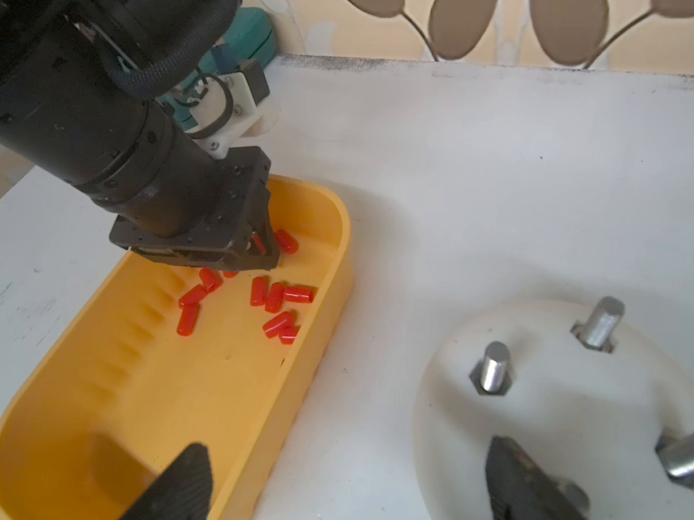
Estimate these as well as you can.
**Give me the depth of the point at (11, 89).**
6.0 inches

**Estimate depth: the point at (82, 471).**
10.7 inches

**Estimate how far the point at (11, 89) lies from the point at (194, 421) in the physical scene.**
8.5 inches

